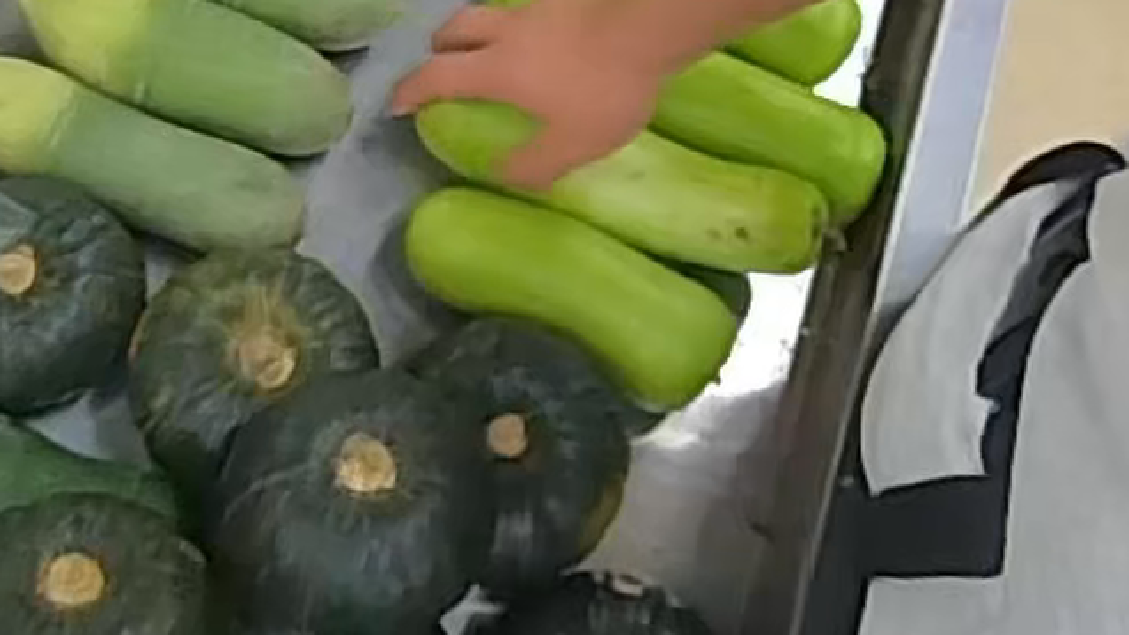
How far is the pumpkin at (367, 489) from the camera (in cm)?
54.6
